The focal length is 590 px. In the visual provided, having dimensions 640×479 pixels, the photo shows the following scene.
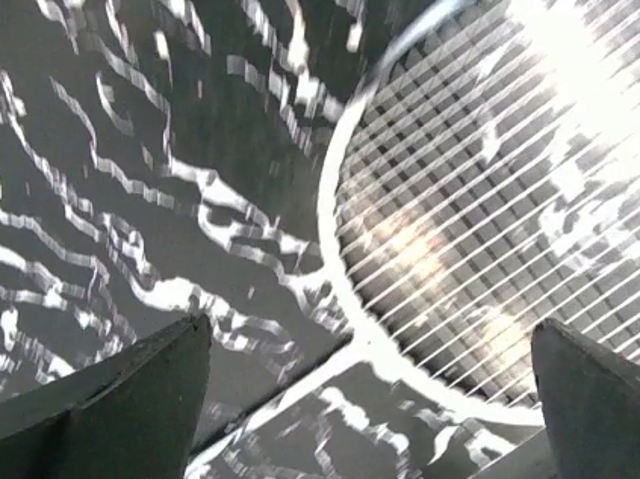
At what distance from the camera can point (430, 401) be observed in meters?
0.290

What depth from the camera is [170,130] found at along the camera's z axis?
0.289 m

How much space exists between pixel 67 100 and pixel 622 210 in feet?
0.868

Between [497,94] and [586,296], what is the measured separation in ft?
0.326

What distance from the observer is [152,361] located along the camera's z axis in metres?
0.109

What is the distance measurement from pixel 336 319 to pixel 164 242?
0.095 metres

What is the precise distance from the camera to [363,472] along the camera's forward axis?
0.311m

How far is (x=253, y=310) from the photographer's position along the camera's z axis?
0.302m

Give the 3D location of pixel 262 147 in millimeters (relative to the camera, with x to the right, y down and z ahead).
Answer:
(-26, -43, 279)

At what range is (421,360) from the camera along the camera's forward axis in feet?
0.936

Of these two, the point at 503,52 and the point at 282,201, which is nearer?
the point at 503,52

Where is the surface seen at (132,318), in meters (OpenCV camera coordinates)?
(-0.099, 0.042, 0.322)

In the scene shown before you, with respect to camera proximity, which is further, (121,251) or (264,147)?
(121,251)

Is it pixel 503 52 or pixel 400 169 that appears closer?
pixel 503 52

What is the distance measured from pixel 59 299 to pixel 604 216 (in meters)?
0.280

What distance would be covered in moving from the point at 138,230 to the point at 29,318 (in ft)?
0.295

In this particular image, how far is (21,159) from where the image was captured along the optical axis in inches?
12.37

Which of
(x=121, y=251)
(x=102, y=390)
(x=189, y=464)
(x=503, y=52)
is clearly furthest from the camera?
(x=189, y=464)

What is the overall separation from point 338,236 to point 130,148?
0.361ft

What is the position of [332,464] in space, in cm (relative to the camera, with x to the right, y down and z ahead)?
(0.7, 12.1, 31.4)

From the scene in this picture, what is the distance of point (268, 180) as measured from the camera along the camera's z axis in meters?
0.282

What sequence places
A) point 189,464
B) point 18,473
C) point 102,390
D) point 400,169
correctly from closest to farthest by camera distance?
point 18,473, point 102,390, point 400,169, point 189,464

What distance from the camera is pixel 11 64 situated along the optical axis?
0.990 feet
